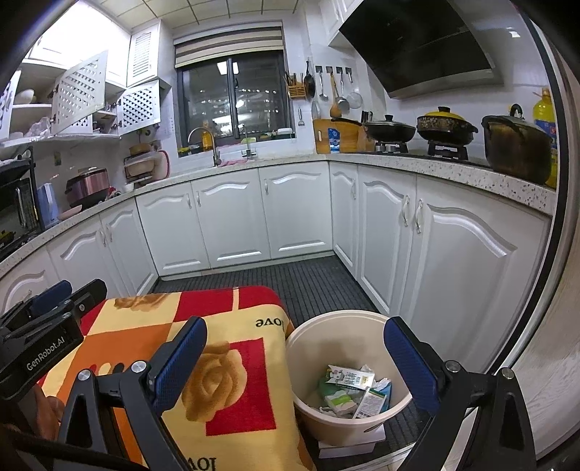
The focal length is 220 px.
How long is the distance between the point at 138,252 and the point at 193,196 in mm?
558

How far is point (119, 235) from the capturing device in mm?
1062

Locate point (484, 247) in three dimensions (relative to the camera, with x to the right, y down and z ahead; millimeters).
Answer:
(430, -21, 364)

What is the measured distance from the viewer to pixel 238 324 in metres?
0.37

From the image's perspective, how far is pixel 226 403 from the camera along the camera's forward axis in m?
0.23

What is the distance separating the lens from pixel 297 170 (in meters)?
1.38

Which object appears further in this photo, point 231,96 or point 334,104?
point 231,96

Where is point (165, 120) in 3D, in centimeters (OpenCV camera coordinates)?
(-114.9, -123.2, 150.1)

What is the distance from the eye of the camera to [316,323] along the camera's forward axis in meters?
0.46

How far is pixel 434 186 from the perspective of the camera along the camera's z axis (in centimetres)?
50.4

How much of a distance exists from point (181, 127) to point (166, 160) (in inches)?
13.45

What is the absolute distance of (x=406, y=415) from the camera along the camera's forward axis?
0.50m

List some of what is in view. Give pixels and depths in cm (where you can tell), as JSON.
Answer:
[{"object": "white box", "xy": [347, 444], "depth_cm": 35.6}, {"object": "cream trash bin", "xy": [315, 405]}, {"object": "speckled counter", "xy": [452, 170], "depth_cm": 39.1}]

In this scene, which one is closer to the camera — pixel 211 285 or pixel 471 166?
pixel 471 166

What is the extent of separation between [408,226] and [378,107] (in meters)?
1.28

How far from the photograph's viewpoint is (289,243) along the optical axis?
5.251ft

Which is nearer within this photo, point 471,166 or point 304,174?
point 471,166

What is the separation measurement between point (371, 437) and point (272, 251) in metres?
1.36
